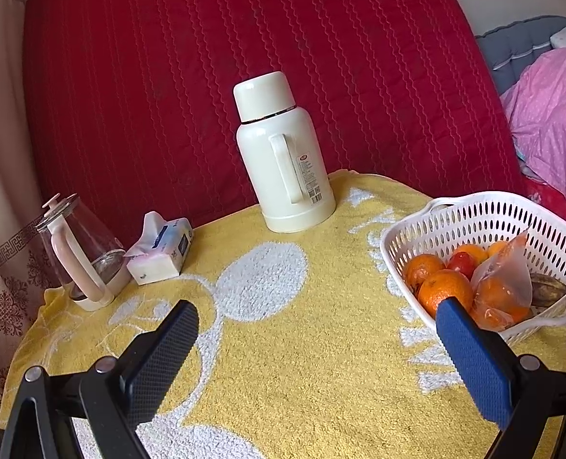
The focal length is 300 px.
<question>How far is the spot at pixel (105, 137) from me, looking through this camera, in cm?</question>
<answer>That's 82.1 cm.</answer>
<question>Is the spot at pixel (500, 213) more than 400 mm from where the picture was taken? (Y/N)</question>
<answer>N</answer>
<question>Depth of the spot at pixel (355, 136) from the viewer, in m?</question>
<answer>Looks like 0.860 m.</answer>
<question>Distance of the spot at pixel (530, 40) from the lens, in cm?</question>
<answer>The camera is 93.7 cm from the spot at pixel (530, 40).</answer>
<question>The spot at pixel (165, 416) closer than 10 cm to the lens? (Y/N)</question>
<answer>N</answer>
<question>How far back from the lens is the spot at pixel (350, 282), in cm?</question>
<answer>It's 32.6 cm away.</answer>
